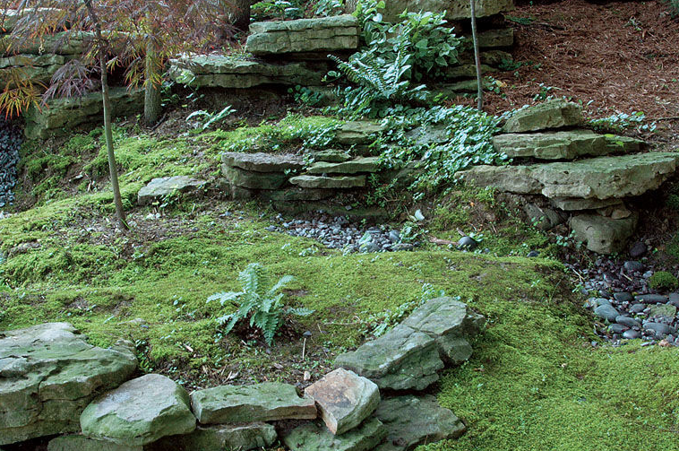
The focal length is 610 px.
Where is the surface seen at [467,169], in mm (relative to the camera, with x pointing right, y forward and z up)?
(1175, 5705, 515)

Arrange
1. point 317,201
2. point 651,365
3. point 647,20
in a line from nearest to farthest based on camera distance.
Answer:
point 651,365
point 317,201
point 647,20

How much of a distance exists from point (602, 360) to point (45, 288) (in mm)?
3871

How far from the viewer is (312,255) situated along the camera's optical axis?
16.4ft

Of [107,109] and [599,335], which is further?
[107,109]

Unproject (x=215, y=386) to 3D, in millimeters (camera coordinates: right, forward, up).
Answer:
(-671, 3233, -870)

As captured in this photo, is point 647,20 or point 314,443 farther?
point 647,20

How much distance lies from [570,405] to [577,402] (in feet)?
0.20

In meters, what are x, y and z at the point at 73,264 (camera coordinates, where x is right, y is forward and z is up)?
(-2.12, 4.72, -0.31)

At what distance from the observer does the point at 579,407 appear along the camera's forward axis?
3284mm

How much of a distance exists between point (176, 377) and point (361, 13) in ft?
18.4

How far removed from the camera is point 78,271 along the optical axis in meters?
4.64

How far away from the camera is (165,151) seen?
6934 millimetres

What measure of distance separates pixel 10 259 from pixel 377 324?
3.16 m

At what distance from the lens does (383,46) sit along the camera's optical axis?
7269 mm

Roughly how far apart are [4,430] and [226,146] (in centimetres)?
419

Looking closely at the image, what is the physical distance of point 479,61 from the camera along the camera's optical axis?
699 cm

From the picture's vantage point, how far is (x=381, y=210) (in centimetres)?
577

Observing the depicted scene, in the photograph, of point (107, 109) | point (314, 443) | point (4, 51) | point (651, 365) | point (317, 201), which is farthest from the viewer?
point (4, 51)

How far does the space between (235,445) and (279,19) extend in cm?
651

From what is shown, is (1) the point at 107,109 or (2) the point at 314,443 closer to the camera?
(2) the point at 314,443

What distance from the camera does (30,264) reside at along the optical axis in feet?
15.5

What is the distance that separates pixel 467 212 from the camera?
5.47 m
